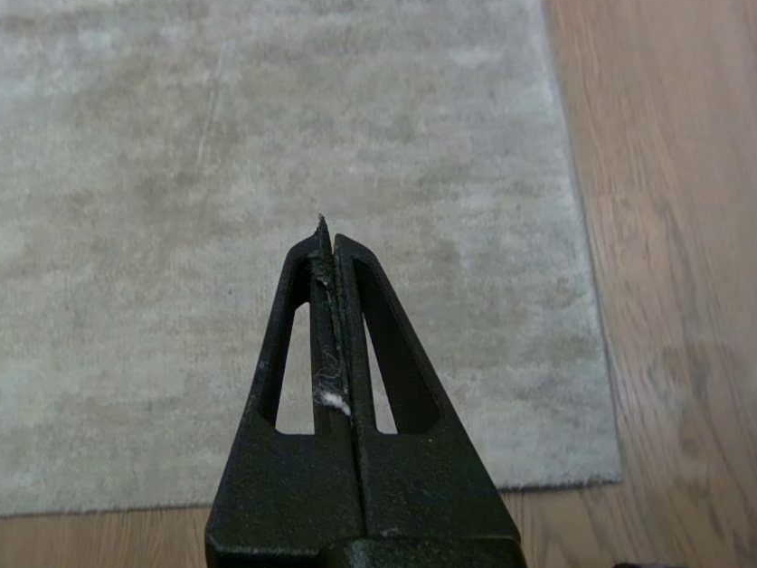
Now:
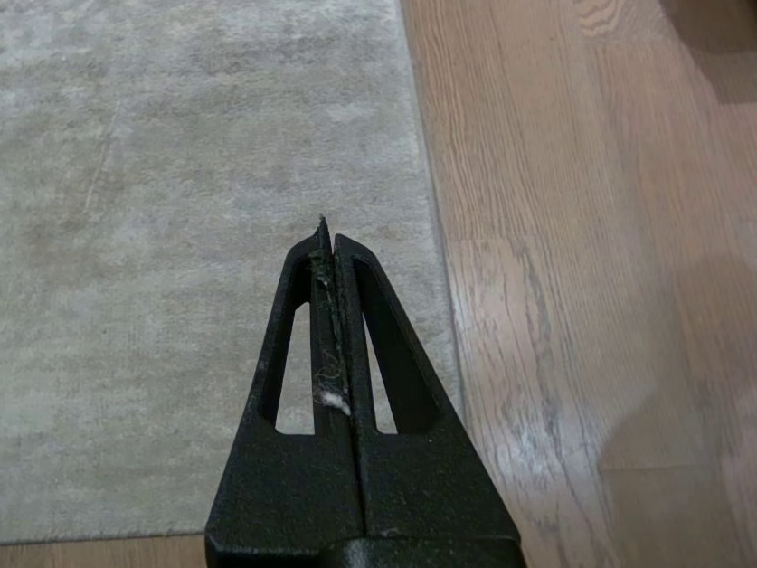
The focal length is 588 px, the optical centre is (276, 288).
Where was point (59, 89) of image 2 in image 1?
[158, 29]
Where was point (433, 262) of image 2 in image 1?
[573, 220]
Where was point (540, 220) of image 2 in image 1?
[683, 174]
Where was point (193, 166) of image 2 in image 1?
[311, 115]
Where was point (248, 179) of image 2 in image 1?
[370, 129]
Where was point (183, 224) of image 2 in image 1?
[304, 178]
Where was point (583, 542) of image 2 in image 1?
[736, 507]
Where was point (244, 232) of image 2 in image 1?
[370, 187]
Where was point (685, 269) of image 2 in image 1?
out of view
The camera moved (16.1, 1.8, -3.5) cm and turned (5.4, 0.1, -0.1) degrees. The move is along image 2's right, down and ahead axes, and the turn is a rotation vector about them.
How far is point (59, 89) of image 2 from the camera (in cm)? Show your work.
Match in image 1: (158, 29)
Lens distortion: small
Without the rotation = (158, 29) rotated by (-5.4, -0.1, 0.1) degrees = (162, 92)
Shift in x = 162 - 59 = 103 px
Pixels from centre = 162 - 276 = -114 px
Depth = (focal length * move right - pixels from centre * move ahead) / shift = (588 * 16.1 - (-114) * (-3.5)) / 103 = (9466.8 - 399) / 103 = 9067.8 / 103 = 88.0 cm
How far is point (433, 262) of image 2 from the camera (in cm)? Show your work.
Match in image 1: (573, 220)
Lens distortion: small
Without the rotation = (573, 220) rotated by (-5.4, -0.1, 0.1) degrees = (570, 276)
Shift in x = 570 - 433 = 137 px
Pixels from centre = 570 - 276 = 294 px
Depth = (focal length * move right - pixels from centre * move ahead) / shift = (588 * 16.1 - 294 * (-3.5)) / 137 = (9466.8 - (-1029)) / 137 = 10495.8 / 137 = 76.6 cm
